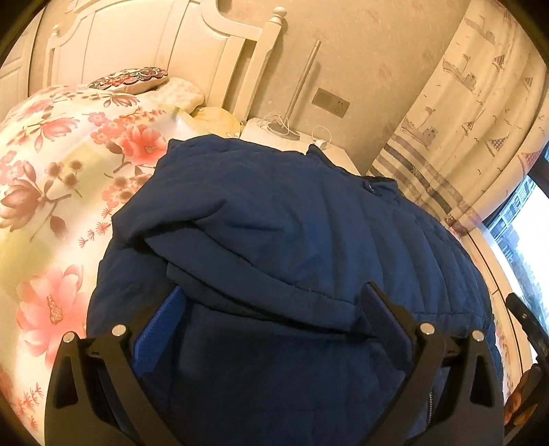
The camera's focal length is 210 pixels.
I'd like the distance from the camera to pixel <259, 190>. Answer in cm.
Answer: 13.8 cm from the camera.
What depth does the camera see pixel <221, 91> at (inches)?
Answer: I'd say 30.8 in.
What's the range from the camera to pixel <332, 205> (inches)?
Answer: About 6.6 in.
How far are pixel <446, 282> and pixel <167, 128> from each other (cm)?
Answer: Somewhere around 40.1 cm.
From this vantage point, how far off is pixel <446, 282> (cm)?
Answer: Pixel <446, 282> sits about 16.4 cm away.
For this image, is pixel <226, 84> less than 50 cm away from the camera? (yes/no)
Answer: No.
